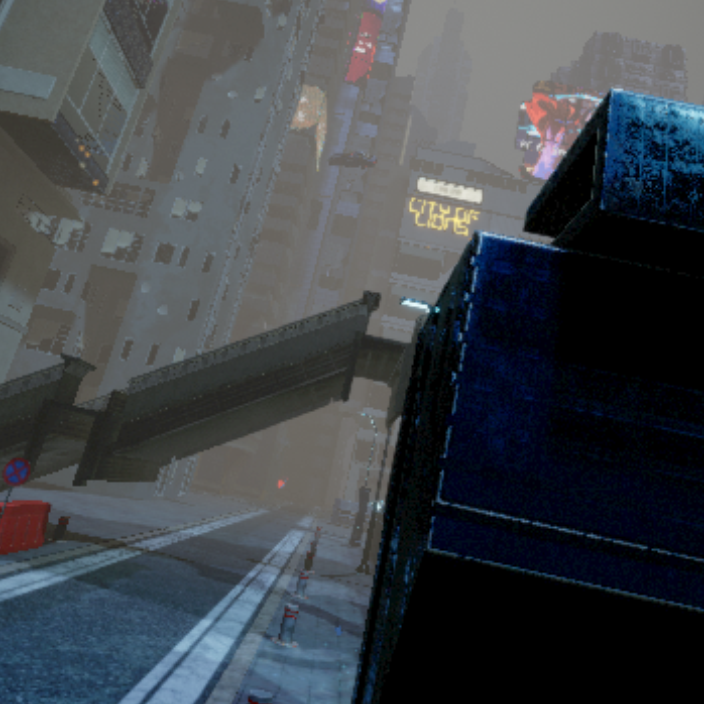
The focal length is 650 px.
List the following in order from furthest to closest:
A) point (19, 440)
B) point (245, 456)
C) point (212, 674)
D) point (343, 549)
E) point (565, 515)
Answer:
1. point (245, 456)
2. point (343, 549)
3. point (19, 440)
4. point (212, 674)
5. point (565, 515)

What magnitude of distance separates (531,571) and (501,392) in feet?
1.69

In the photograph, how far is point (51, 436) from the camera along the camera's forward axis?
1579cm

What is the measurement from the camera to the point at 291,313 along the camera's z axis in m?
75.4

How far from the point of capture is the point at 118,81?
84.1ft

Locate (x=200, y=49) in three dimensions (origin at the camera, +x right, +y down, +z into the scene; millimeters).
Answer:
(-10278, -20612, 41311)

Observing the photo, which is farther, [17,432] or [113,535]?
[113,535]

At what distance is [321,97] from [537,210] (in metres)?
75.6

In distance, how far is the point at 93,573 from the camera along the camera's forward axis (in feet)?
45.6

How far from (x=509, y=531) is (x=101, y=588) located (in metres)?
12.5

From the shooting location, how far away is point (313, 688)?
9.55 meters

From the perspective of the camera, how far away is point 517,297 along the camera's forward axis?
83.8 inches

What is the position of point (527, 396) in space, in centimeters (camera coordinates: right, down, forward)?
(55, 12, 207)

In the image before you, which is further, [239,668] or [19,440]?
[19,440]

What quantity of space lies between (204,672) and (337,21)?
77.7 metres

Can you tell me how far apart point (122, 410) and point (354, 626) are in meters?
7.10

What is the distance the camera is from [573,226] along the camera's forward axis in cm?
212

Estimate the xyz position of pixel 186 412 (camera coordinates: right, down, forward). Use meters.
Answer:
(-3.94, 1.31, 15.77)

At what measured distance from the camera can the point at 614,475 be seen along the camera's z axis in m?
2.03

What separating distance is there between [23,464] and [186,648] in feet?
16.5

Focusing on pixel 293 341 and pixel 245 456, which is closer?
pixel 293 341

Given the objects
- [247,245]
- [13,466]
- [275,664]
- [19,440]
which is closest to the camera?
[275,664]

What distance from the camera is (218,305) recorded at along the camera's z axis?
4052 centimetres
